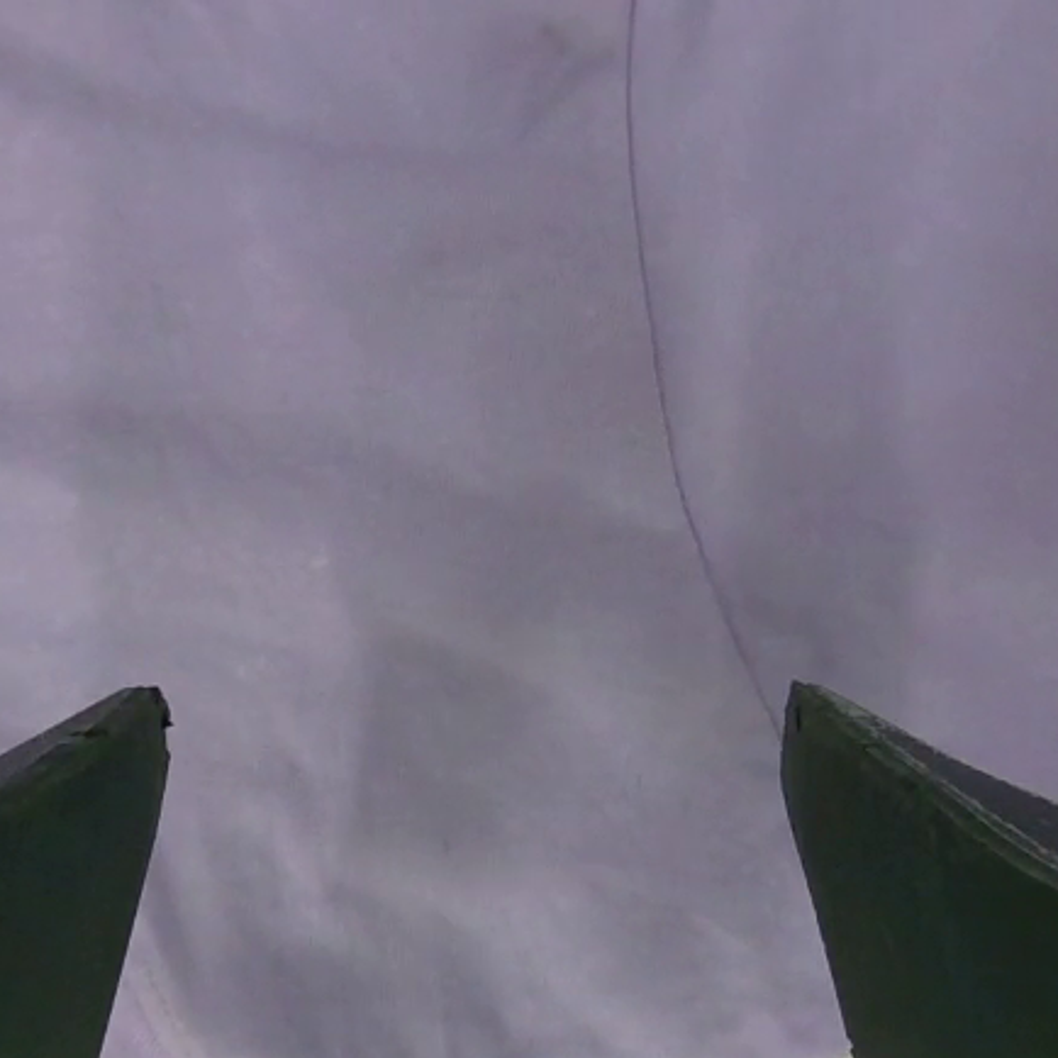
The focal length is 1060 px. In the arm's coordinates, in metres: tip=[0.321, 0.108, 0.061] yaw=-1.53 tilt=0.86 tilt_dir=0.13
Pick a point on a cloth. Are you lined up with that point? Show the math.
Cloth: at (452, 379)
Going straight down, the gripper lands at: (504, 670)
Error right in the picture ≈ -0.010 m
Error up in the picture ≈ 0.055 m
Picture right, in the arm's axes = (cos(yaw), sin(yaw)) = (cos(-1.53), sin(-1.53)) = (0.041, -0.999)
Picture up, in the arm's axes = (-sin(yaw), cos(yaw)) = (0.999, 0.041)
Move = error right · picture right + error up · picture up = -0.010 · (0.041, -0.999) + 0.055 · (0.999, 0.041) = (0.055, 0.012) m
New position = tip + move = (0.321, 0.108) + (0.055, 0.012) = (0.376, 0.120) m
Distance to move = √(0.055² + 0.012²) = 0.056 m
Lined up (within 0.02 m)? 0.056 ≥ 0.02, so no
